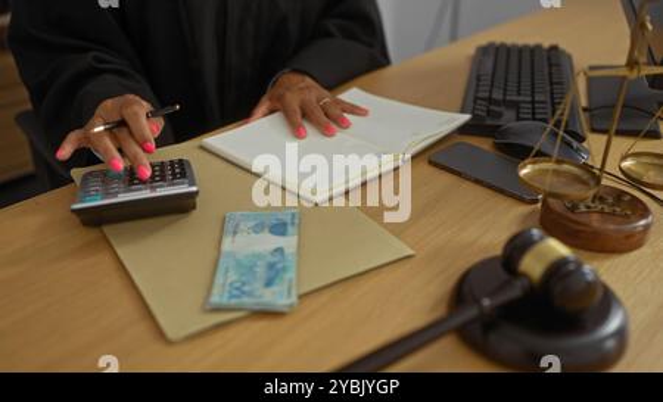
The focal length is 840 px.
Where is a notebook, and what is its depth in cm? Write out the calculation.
Location: (358, 142)
Edges: (205, 147), (467, 118)
Apparent size = √((467 - 205)² + (147 - 118)²) = 264 px
Actual size ≈ 30.4 cm
Depth = focal length · actual size / apparent size = 840 · 30.4 / 264 = 96.7 cm
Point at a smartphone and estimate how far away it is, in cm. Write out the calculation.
Location: (485, 170)
Edges: (438, 152), (539, 195)
Apparent size = √((539 - 438)² + (195 - 152)²) = 110 px
Actual size ≈ 12.2 cm
Depth = focal length · actual size / apparent size = 840 · 12.2 / 110 = 93.2 cm
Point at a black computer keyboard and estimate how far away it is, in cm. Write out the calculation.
Location: (519, 87)
Edges: (466, 93), (572, 81)
Apparent size = √((572 - 466)² + (93 - 81)²) = 107 px
Actual size ≈ 14.5 cm
Depth = focal length · actual size / apparent size = 840 · 14.5 / 107 = 113.8 cm
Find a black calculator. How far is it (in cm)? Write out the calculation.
Location: (136, 193)
Edges: (71, 206), (195, 183)
Apparent size = √((195 - 71)² + (206 - 183)²) = 126 px
Actual size ≈ 12.4 cm
Depth = focal length · actual size / apparent size = 840 · 12.4 / 126 = 82.7 cm
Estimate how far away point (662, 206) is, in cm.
85.8
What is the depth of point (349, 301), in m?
0.737
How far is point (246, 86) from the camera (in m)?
1.329
